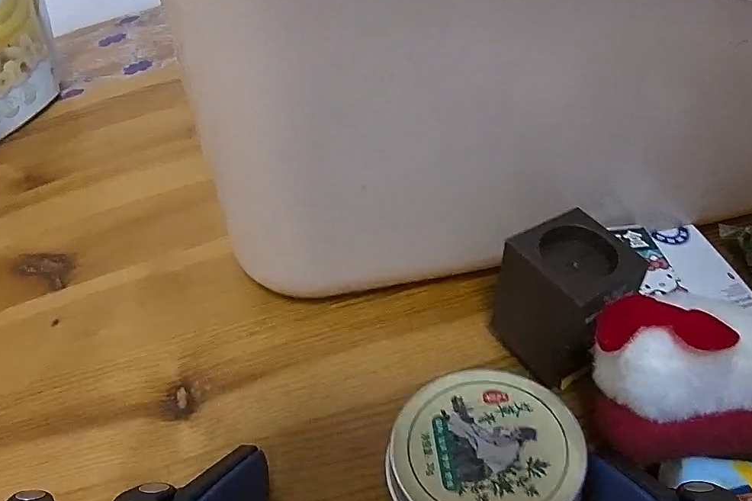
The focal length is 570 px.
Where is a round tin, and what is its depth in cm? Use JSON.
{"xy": [485, 458], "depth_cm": 14.0}
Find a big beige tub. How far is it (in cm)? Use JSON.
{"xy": [412, 79], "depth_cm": 13.3}
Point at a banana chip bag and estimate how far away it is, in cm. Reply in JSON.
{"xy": [10, 45], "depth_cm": 27.1}
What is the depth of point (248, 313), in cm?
19.8
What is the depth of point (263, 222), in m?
0.17
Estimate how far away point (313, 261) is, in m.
0.18
